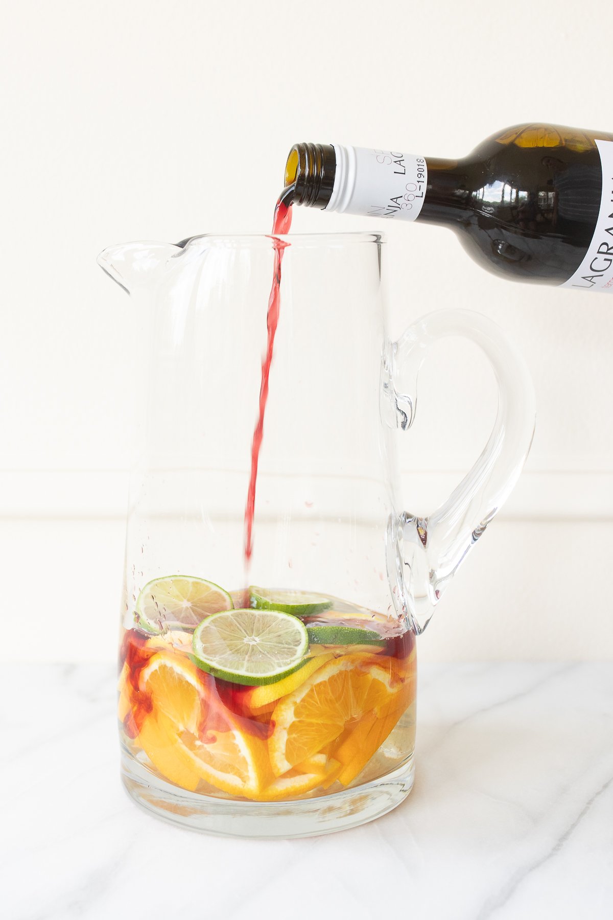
Determine the physical width of the glass pitcher at 324,532. I need it in cm. 14.9 centimeters
Need the glass pitcher at 324,532's length. I need it in cm. 25.9 centimeters
Sanity check: how long is the citrus slice at 196,731 really (cm)? 7.0 centimeters
What depth does the camera see the lime slice at 250,646 at (cm)? 54.5 centimeters
Which object is bigger overall: the pitcher handle at 480,487 or the lime slice at 250,646? the pitcher handle
Looking at this photo, what's the depth of the glass pitcher at 324,532 (cm)? 56.8 centimeters
